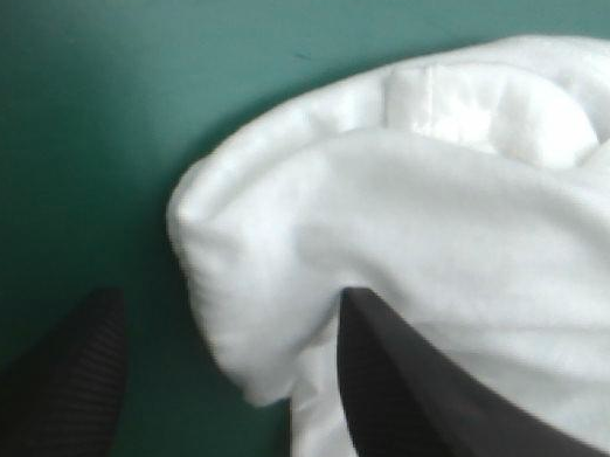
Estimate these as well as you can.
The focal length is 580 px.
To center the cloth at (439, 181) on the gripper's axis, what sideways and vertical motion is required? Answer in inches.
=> It's 1.8in right and 1.0in up.
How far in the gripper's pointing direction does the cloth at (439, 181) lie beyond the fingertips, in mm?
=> Still 19mm.
